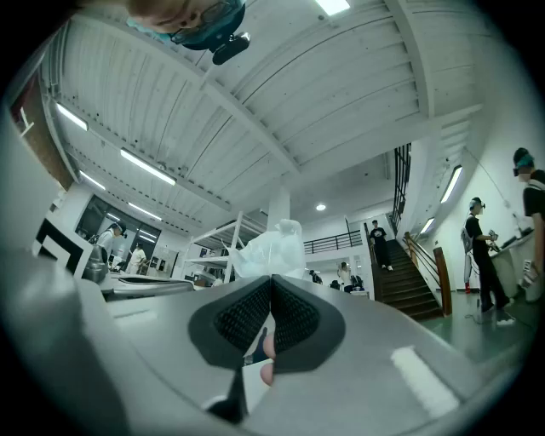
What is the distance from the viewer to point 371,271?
2.074 metres

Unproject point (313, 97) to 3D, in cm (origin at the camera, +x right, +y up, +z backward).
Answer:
(43.7, 125.4, -107.6)

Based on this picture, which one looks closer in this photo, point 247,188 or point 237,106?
point 237,106

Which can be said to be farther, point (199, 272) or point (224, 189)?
point (224, 189)

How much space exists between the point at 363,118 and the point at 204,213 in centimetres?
407.4

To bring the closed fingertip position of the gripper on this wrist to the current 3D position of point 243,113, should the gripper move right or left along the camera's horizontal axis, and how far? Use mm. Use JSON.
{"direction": "left", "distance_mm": 313}

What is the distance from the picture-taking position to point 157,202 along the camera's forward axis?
3212 mm

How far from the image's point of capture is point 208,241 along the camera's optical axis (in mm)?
2317

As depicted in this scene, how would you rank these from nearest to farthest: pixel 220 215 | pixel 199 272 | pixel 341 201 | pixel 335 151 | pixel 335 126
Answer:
pixel 335 126
pixel 335 151
pixel 199 272
pixel 220 215
pixel 341 201

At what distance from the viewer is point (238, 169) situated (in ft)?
6.840

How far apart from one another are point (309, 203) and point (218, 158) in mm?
5856

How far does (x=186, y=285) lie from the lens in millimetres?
128

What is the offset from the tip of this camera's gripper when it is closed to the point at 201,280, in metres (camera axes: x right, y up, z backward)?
(-1.138, -1.012, -1.669)

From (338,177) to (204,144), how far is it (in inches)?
209.82

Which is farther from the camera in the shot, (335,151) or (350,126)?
(335,151)

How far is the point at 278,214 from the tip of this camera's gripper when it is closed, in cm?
167.7

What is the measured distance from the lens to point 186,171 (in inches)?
84.73

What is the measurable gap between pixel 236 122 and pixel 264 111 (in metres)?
0.386

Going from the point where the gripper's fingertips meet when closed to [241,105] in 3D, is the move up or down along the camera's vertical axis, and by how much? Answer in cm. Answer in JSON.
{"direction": "up", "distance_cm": 127.3}

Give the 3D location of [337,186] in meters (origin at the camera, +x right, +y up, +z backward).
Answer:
(3.082, 1.294, -5.743)

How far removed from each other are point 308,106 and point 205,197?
8.212 feet

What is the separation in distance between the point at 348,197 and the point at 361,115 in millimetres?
5783

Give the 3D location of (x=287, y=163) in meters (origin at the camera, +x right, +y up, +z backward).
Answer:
(0.194, 0.693, -1.685)

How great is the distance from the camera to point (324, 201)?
6713 millimetres

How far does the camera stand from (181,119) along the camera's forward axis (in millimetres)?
1304

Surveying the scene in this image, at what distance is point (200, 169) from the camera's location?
6.887 feet

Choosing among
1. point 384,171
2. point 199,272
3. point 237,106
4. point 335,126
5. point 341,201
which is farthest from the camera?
point 341,201
